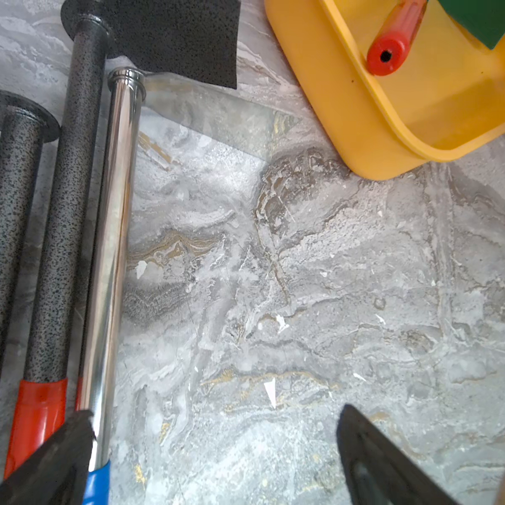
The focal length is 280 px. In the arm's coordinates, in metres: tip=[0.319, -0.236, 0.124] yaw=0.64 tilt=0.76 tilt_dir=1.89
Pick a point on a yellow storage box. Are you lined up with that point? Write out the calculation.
Yellow storage box: at (453, 120)
Going straight down, the gripper lands at: (170, 376)
Gap right in the image ≈ 0.320 m
Gap up in the image ≈ 0.253 m
Image right, in the arm's axes = (cos(yaw), sin(yaw)) = (cos(0.64), sin(0.64)) = (0.802, 0.597)
Image up, in the arm's axes = (-sin(yaw), cos(yaw)) = (-0.597, 0.802)
Move = gap right × image right + gap up × image up = 0.320 × (0.802, 0.597) + 0.253 × (-0.597, 0.802) = (0.106, 0.394) m
Goal = tip + move = (0.319, -0.236) + (0.106, 0.394) = (0.425, 0.158) m
Length of the move = √(0.106² + 0.394²) = 0.408 m
Lined up (within 0.02 m)? 0.408 ≥ 0.02, so no
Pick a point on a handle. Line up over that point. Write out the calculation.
Handle: at (388, 51)
Going straight down, the gripper lands at: (170, 376)
Gap right in the image ≈ 0.127 m
Gap up in the image ≈ 0.199 m
Image right, in the arm's axes = (cos(yaw), sin(yaw)) = (cos(0.64), sin(0.64)) = (0.802, 0.597)
Image up, in the arm's axes = (-sin(yaw), cos(yaw)) = (-0.597, 0.802)
Move = gap right × image right + gap up × image up = 0.127 × (0.802, 0.597) + 0.199 × (-0.597, 0.802) = (-0.017, 0.235) m
Goal = tip + move = (0.319, -0.236) + (-0.017, 0.235) = (0.302, -0.001) m
Length of the move = √((-0.017)² + 0.235²) = 0.236 m
Lined up already (within 0.02 m)? 0.236 ≥ 0.02, so no
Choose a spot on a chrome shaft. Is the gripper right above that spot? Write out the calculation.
Chrome shaft: at (105, 293)
Going straight down, the gripper lands at: (170, 376)
Gap right in the image ≈ -0.044 m
Gap up in the image ≈ 0.048 m
Image right, in the arm's axes = (cos(yaw), sin(yaw)) = (cos(0.64), sin(0.64)) = (0.802, 0.597)
Image up, in the arm's axes = (-sin(yaw), cos(yaw)) = (-0.597, 0.802)
Move = gap right × image right + gap up × image up = -0.044 × (0.802, 0.597) + 0.048 × (-0.597, 0.802) = (-0.064, 0.012) m
Goal = tip + move = (0.319, -0.236) + (-0.064, 0.012) = (0.255, -0.224) m
Length of the move = √((-0.064)² + 0.012²) = 0.065 m
Lined up (within 0.02 m)? 0.065 ≥ 0.02, so no
